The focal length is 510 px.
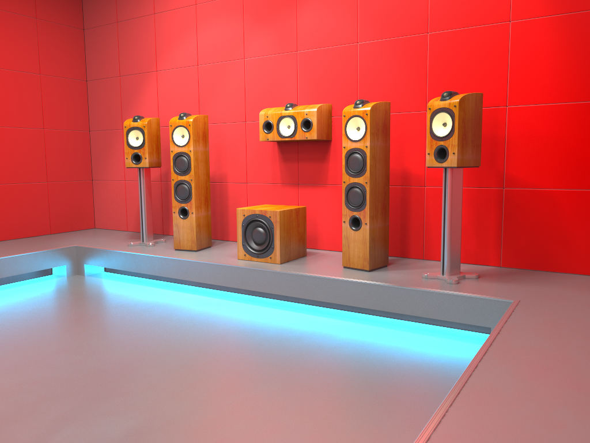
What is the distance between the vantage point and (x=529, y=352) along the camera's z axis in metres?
1.82

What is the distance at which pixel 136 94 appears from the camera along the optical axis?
481 cm

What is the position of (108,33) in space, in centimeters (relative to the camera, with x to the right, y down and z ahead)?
(-180, -181, 493)

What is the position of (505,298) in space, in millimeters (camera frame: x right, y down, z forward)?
(1035, 378, 2511)

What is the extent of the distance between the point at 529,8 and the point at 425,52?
64cm

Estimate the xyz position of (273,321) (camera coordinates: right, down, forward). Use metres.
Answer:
(-0.12, 0.59, 3.00)

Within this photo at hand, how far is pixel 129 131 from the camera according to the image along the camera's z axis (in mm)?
4098

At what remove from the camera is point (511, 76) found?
3.09 metres

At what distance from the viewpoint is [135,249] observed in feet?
13.2

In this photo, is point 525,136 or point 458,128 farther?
point 525,136

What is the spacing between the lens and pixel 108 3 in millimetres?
4883

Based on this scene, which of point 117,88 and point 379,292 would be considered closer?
point 379,292

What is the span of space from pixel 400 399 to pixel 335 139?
2.19 m

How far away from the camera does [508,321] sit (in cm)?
217

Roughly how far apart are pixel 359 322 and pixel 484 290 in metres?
0.72

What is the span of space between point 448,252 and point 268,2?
239 centimetres

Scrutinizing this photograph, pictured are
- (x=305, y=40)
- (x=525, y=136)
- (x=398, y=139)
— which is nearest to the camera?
(x=525, y=136)

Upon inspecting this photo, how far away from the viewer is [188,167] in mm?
3829

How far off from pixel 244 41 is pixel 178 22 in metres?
0.75

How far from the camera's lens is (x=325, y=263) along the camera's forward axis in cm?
342

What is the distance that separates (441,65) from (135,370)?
8.43 ft

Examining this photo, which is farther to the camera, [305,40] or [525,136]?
[305,40]

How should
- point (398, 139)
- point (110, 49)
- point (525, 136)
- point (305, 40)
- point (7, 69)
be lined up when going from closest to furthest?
1. point (525, 136)
2. point (398, 139)
3. point (305, 40)
4. point (7, 69)
5. point (110, 49)
